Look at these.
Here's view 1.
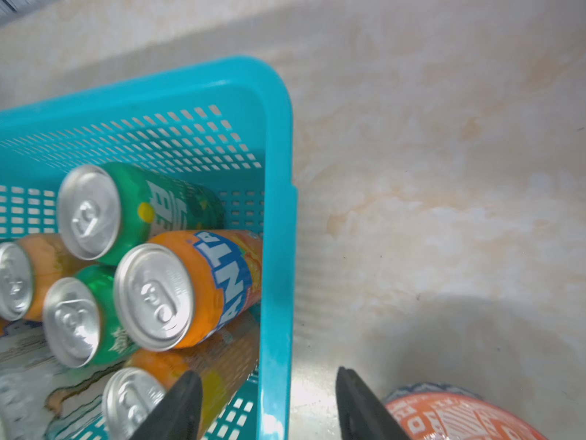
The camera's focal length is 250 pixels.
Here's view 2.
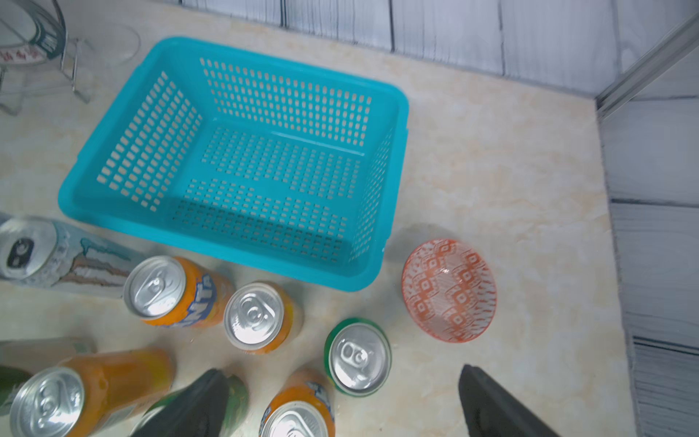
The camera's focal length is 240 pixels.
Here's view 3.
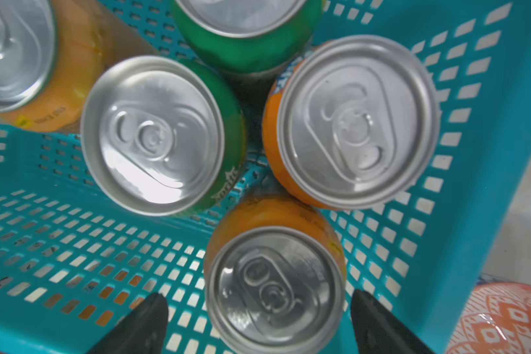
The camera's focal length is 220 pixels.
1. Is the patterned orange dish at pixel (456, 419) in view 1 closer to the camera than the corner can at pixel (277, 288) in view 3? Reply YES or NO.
NO
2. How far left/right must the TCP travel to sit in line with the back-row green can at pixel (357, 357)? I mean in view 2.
right: 1.0 cm
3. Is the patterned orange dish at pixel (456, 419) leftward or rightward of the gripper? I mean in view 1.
right
